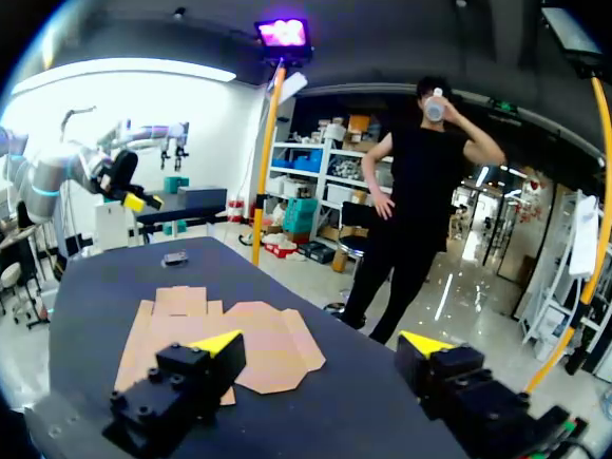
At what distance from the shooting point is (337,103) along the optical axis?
354.2 cm

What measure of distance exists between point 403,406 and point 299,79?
1262 millimetres

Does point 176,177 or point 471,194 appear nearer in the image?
point 176,177

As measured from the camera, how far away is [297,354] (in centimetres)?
38.0

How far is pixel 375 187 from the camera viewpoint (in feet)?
3.786

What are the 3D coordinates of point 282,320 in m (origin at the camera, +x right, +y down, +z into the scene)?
(-0.057, 0.208, 0.477)

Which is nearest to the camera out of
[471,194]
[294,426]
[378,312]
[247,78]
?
[294,426]

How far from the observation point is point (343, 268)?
2.485m

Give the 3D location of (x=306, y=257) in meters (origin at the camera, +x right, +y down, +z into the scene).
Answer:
(0.006, 0.355, 2.740)

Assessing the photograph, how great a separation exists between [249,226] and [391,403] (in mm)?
3599

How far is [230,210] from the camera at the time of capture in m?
3.672

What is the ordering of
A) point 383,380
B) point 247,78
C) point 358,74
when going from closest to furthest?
point 383,380 < point 358,74 < point 247,78

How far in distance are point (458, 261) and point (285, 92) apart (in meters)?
4.259

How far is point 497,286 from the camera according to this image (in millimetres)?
2642

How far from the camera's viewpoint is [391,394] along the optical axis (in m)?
0.293

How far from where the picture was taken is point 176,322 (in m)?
0.392

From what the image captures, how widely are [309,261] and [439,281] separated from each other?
1.821m

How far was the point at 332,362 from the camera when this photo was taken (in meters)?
0.369

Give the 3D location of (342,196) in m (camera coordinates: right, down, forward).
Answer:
(0.462, -0.422, 2.788)

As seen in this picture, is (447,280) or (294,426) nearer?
(294,426)

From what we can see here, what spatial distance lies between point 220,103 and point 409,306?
12.431ft

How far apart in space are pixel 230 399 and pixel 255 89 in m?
4.134

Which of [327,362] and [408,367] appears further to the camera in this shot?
[327,362]
